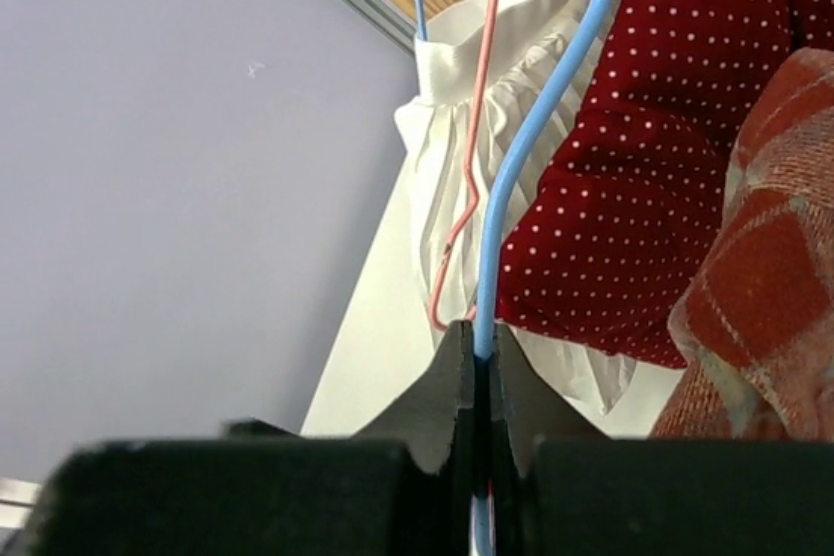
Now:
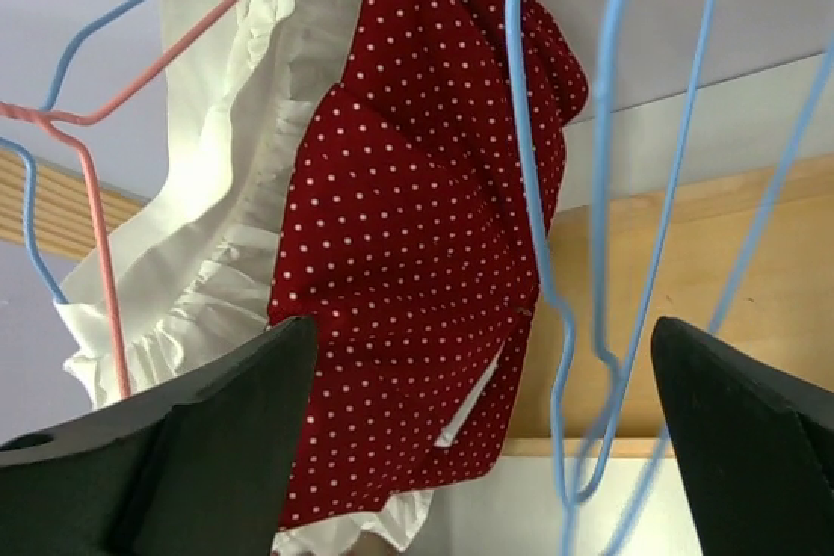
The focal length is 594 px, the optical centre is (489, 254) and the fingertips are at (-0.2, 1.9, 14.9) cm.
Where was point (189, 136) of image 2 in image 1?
out of view
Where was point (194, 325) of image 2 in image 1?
[515, 101]
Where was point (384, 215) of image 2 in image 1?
[710, 38]
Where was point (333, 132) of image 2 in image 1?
out of view
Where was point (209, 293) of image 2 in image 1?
[530, 77]
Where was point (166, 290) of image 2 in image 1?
[503, 60]
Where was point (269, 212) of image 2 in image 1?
[594, 16]
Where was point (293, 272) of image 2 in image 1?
[619, 73]
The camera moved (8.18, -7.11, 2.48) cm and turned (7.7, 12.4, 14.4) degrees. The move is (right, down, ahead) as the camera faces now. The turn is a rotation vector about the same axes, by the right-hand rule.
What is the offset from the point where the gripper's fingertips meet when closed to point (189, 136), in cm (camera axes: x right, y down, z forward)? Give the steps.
In image 1: out of view, so can't triangulate
Estimated depth ≈ 33.8 cm
Right of the camera ≈ -17.3 cm
Down from the camera ≈ -6.8 cm
Offset = (right, down, depth) - fingertips = (-17.3, -6.8, 33.8) - (-0.2, 1.9, 14.9) = (-17.1, -8.7, 18.9) cm
Would the fingertips close on that exact spot? no
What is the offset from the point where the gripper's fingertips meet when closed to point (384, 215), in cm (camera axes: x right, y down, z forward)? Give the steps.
In image 1: (710, 38)
Lens distortion: small
With the camera's turn undone = (710, 38) rotated by (-7.7, -12.4, -14.4) degrees = (523, 103)
Parallax in x = 523 - 384 = 139 px
Pixels from centre = 523 - 489 = 34 px
Depth = (focal length · move right - pixels from centre · move ahead) / parallax = (594 · 8.18 - 34 · 2.48) / 139 = (4858.92 - 84.32) / 139 = 4774.6 / 139 = 34.3 cm
Right of the camera = (x - centre x) · depth / focal length = (384 - 489) · 34.3 / 594 = -6.1 cm
Down from the camera = (y - centre y) · depth / focal length = (215 - 254) · 34.3 / 594 = -2.3 cm
Offset = (right, down, depth) - fingertips = (-6.1, -2.3, 34.3) - (-0.2, 1.9, 14.9) = (-5.9, -4.2, 19.4) cm
Would the fingertips close on that exact spot? no
